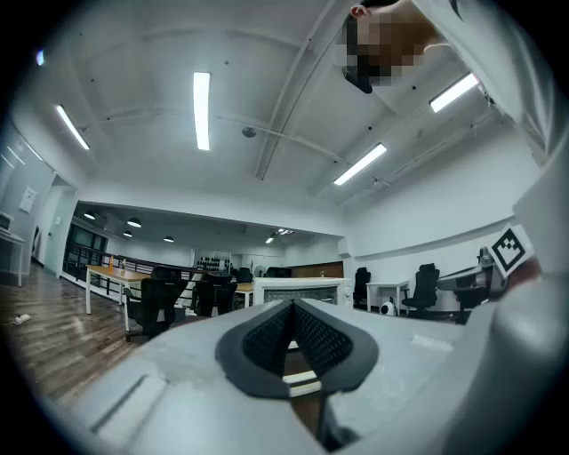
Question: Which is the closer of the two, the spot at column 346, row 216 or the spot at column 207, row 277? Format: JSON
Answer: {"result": "spot at column 207, row 277"}

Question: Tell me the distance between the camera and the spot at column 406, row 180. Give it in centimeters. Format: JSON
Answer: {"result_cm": 237}

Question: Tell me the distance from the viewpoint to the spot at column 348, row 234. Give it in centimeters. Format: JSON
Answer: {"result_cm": 400}

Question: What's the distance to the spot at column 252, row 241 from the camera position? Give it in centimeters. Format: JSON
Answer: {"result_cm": 482}

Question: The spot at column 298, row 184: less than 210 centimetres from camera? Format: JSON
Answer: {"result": false}

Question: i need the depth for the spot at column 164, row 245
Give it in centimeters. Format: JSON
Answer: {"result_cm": 388}

